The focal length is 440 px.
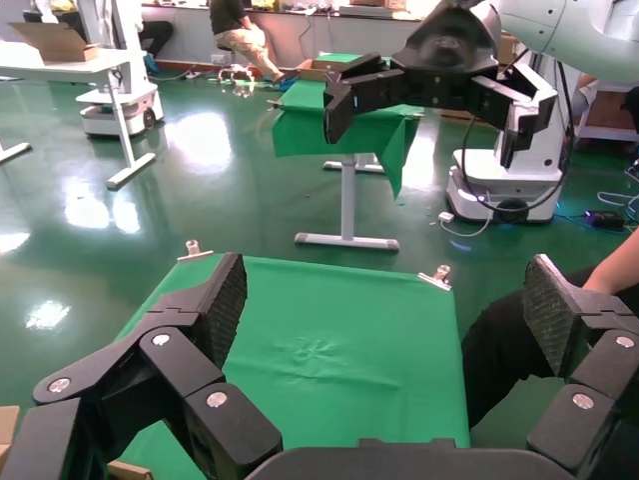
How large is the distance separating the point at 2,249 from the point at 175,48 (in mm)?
3540

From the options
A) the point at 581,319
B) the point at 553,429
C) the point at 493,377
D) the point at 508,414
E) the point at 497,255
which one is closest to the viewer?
the point at 553,429

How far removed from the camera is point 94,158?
9.736 ft

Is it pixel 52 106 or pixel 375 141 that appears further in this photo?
pixel 52 106

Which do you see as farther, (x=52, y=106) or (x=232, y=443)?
(x=52, y=106)

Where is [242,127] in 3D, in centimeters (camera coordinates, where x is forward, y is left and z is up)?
(352.8, 60.4, 89.2)

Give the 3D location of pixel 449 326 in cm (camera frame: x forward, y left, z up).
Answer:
(76.4, -23.6, -15.6)

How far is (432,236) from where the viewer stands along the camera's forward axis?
218.0cm

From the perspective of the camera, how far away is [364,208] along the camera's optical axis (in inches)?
95.08

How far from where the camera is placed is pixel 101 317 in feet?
5.66

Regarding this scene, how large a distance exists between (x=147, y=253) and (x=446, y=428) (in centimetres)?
177.9

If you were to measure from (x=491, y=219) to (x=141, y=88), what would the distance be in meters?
2.70

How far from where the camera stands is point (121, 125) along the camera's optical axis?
2795 millimetres

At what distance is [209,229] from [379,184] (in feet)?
3.48

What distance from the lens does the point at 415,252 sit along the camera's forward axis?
206.7 centimetres

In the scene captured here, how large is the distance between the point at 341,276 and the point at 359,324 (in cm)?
13.8

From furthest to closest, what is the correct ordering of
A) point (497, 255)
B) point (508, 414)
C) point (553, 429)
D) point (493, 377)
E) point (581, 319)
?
point (497, 255)
point (508, 414)
point (493, 377)
point (581, 319)
point (553, 429)

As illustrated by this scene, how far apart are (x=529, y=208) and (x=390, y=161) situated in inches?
39.94

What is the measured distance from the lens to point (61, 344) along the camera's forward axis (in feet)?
5.29

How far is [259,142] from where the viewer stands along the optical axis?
3.27 meters

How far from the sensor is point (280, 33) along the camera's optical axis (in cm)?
457.4

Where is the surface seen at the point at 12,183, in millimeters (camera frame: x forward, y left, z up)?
(2632, 1742, 321)

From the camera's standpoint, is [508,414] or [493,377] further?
[508,414]
